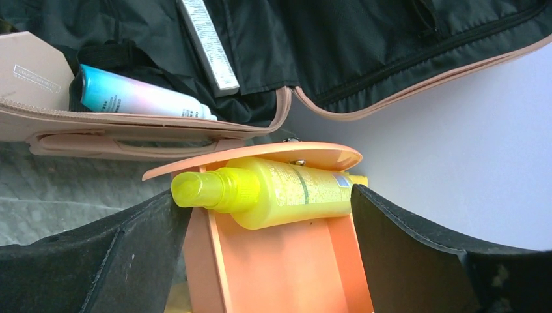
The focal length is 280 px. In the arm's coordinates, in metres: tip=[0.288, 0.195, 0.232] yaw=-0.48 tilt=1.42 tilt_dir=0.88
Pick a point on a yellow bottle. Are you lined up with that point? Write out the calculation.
Yellow bottle: pixel (280, 189)
Spot straight below the gripper: (266, 191)
Error right in the picture ≈ 0.011 m
Error up in the picture ≈ 0.003 m
Picture right, in the arm's axes = (cos(yaw), sin(yaw)) = (cos(-0.48), sin(-0.48)) = (0.887, -0.462)
Picture up, in the arm's axes = (-sin(yaw), cos(yaw)) = (0.462, 0.887)
Move = error right · picture right + error up · picture up = 0.011 · (0.887, -0.462) + 0.003 · (0.462, 0.887) = (0.011, -0.002) m
Target = tip + move = (0.288, 0.195) + (0.011, -0.002) = (0.299, 0.193) m
Length of the move = √(0.011² + (-0.002)²) = 0.011 m
Lined up (within 0.02 m)? 0.011 < 0.02, so yes
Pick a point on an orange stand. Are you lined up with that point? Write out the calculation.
Orange stand: pixel (280, 261)
Spot straight below the gripper: (266, 191)
Error right in the picture ≈ 0.088 m
Error up in the picture ≈ -0.026 m
Picture right, in the arm's axes = (cos(yaw), sin(yaw)) = (cos(-0.48), sin(-0.48)) = (0.887, -0.462)
Picture up, in the arm's axes = (-sin(yaw), cos(yaw)) = (0.462, 0.887)
Move = error right · picture right + error up · picture up = 0.088 · (0.887, -0.462) + (-0.026) · (0.462, 0.887) = (0.066, -0.064) m
Target = tip + move = (0.288, 0.195) + (0.066, -0.064) = (0.354, 0.131) m
Length of the move = √(0.066² + (-0.064)²) = 0.092 m
Lined up (within 0.02 m)? 0.092 ≥ 0.02, so no
